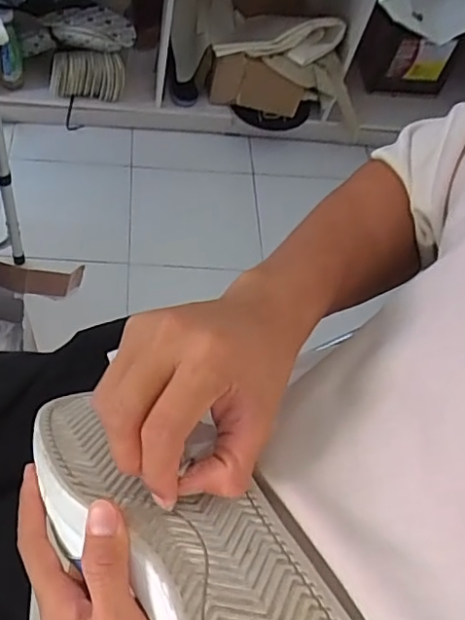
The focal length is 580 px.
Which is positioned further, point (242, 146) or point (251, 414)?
point (242, 146)

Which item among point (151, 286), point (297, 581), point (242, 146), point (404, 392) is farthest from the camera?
point (242, 146)

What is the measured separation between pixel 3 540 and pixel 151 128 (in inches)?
46.71

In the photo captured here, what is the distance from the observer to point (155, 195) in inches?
52.47

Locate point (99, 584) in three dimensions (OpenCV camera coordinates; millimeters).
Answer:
(-61, 125, 246)

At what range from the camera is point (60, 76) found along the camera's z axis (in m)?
1.316

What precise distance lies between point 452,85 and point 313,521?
4.802 feet

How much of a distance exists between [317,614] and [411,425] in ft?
0.311

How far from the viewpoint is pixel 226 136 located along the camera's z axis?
1470mm

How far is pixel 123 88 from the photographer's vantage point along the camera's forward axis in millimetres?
1333

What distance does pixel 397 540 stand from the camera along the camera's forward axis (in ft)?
0.856

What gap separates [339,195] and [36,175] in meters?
0.998

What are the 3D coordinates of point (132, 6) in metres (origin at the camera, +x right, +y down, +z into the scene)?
(-0.237, -0.662, 1.332)

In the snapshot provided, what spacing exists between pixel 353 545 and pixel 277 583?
0.038 metres

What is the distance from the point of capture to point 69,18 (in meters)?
1.238

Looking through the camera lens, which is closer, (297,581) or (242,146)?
(297,581)

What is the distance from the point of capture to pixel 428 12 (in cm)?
121.6

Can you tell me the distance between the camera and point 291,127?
4.671 feet

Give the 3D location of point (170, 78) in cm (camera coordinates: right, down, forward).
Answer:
(-15.2, -49.9, 132.2)

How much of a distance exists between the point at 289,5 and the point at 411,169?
1232mm

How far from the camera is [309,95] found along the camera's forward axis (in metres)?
1.388

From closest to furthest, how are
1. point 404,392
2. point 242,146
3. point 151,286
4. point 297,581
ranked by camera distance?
point 297,581, point 404,392, point 151,286, point 242,146

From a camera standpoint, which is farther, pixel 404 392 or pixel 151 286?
pixel 151 286
